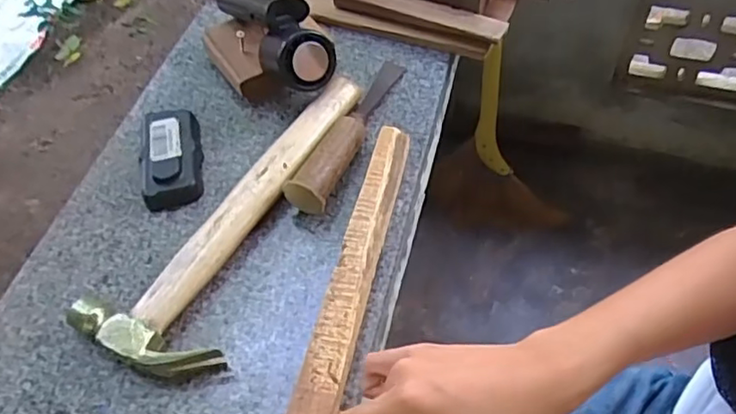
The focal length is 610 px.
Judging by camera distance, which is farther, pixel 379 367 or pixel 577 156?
pixel 577 156

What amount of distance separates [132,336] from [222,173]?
17.7cm

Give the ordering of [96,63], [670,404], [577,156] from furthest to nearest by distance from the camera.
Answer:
[96,63], [577,156], [670,404]

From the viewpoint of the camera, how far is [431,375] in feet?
1.058

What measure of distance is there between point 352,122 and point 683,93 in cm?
96.2

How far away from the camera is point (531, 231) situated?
1218mm

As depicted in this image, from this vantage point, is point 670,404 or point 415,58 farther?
point 415,58

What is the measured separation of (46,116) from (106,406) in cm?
185.8

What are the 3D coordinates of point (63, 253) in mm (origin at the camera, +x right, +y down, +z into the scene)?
(-253, 38, 548)

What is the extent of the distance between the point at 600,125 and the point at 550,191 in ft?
0.630

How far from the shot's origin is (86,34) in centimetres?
224.6

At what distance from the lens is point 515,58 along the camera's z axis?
1.207m

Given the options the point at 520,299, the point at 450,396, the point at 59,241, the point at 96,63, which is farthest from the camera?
the point at 96,63

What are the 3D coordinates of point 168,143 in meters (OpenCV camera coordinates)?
(-0.177, -0.059, 0.574)

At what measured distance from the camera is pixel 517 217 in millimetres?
1214

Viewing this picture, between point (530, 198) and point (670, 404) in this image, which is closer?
point (670, 404)

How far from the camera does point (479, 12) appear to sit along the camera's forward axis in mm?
654

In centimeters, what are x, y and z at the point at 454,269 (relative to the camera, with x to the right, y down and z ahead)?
(17.3, 12.1, 117.9)

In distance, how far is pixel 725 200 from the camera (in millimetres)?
1270

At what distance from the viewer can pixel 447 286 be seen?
1.174 m

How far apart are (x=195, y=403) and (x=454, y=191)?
2.609 ft

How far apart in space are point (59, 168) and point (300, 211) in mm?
1618

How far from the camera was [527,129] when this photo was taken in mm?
1342
